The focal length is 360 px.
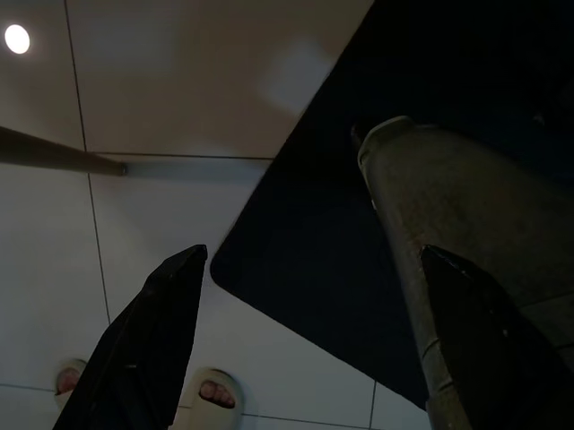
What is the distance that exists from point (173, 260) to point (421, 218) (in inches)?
3.37

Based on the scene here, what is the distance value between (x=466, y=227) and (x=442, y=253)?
24 mm

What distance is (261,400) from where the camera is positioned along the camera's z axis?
0.589 metres

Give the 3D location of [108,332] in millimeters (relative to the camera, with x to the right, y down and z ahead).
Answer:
(-36, 24, 74)

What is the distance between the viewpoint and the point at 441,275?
0.320ft

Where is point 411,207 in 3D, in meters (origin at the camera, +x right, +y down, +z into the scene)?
(0.048, -0.004, 0.136)

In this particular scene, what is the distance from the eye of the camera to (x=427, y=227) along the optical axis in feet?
0.408

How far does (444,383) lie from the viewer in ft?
0.338

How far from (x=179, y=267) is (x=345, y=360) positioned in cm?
48.7

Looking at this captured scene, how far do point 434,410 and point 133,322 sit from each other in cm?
8.5

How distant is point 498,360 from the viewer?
0.237 feet

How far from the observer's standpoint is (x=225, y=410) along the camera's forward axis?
22.67 inches

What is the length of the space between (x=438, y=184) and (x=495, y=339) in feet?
0.247

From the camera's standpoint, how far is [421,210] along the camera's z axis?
0.131 m

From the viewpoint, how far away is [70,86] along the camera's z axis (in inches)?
19.87

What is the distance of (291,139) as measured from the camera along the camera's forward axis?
467mm

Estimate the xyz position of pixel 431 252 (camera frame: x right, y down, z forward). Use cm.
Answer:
(4.3, 1.0, 10.4)
